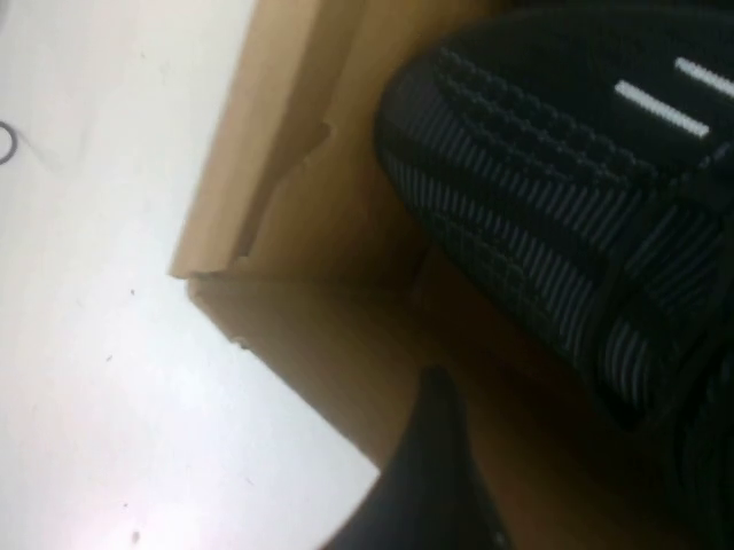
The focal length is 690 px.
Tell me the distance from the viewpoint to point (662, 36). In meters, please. 0.179 meters
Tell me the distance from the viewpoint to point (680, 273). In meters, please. 0.165 meters
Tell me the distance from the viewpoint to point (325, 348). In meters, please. 0.227 meters
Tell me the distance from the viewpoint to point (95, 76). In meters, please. 0.526 meters
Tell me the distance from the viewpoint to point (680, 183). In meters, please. 0.168 meters
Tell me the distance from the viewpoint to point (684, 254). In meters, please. 0.164 meters
